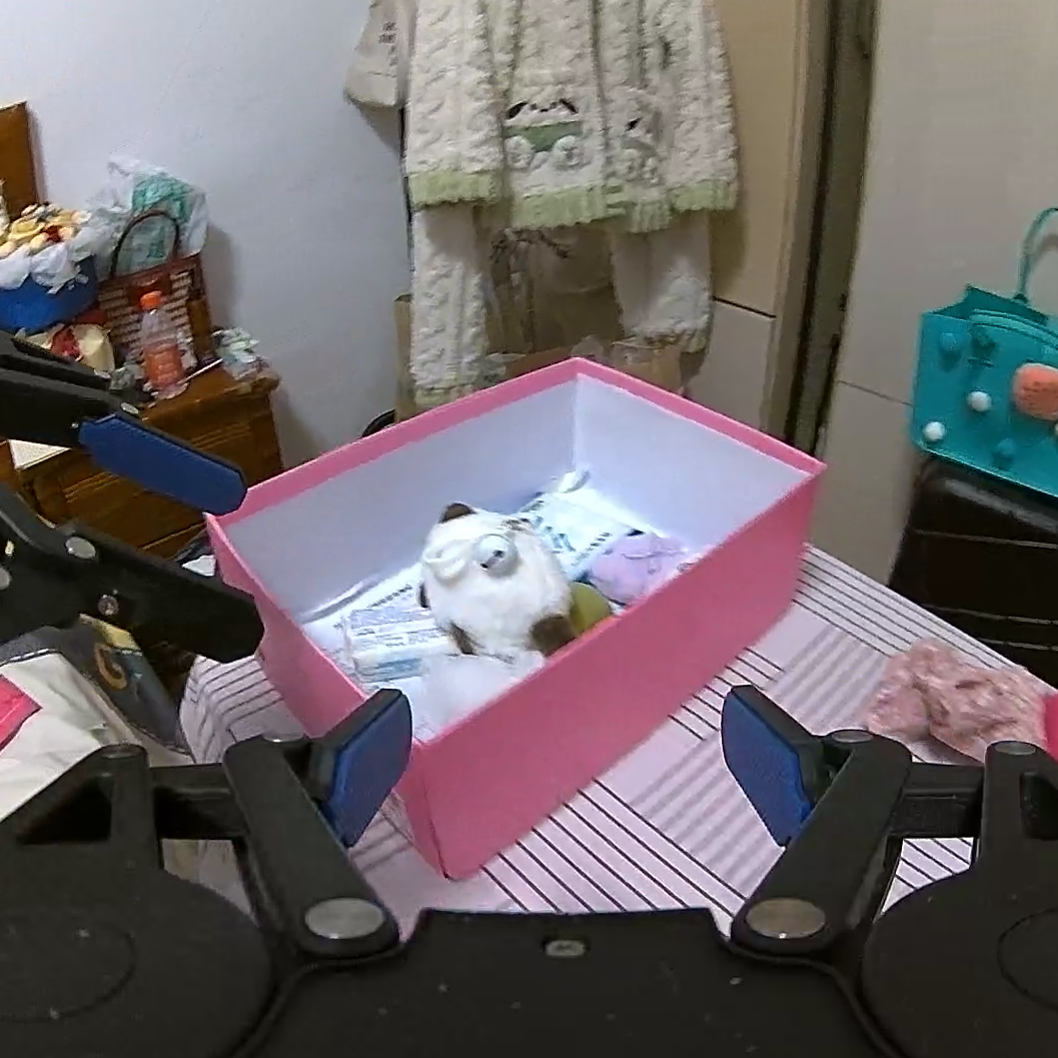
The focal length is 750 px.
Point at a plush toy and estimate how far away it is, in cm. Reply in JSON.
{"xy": [493, 585], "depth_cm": 36.6}
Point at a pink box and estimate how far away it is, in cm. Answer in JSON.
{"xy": [349, 516], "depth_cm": 43.6}
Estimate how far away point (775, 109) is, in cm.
108.2
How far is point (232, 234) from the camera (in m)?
1.316
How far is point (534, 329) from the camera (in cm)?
161.9
